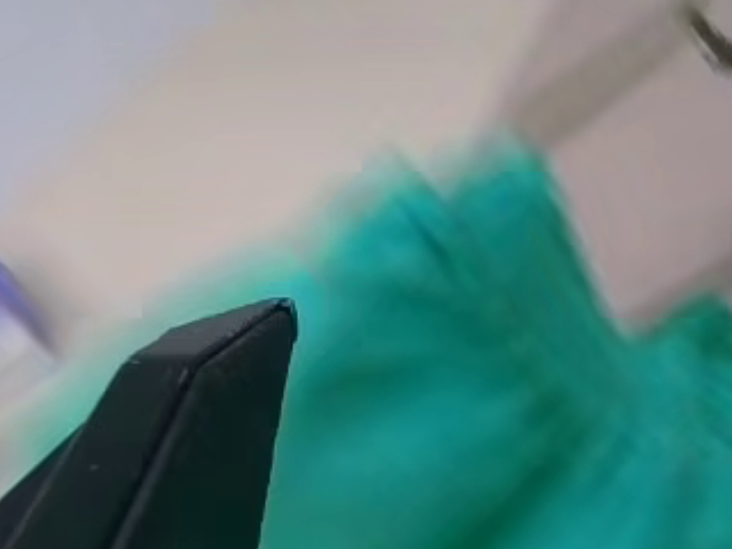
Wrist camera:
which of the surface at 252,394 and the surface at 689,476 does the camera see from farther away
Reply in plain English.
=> The farther one is the surface at 689,476.
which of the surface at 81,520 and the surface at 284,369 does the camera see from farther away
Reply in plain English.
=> The farther one is the surface at 284,369.
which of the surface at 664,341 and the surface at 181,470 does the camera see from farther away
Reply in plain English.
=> The farther one is the surface at 664,341.
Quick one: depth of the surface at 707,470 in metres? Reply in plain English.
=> Looks like 0.319m.
